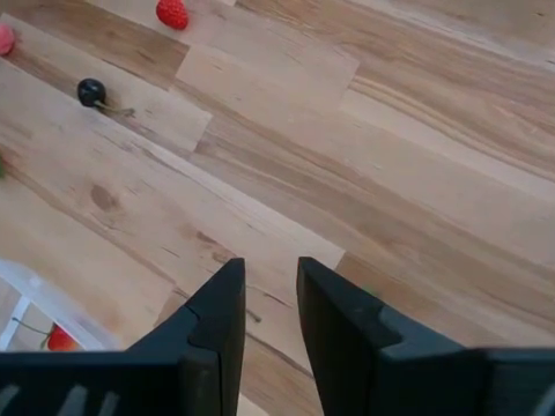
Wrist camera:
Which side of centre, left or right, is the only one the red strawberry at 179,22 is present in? Left.
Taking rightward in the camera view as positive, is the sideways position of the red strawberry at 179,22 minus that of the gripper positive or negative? Negative.
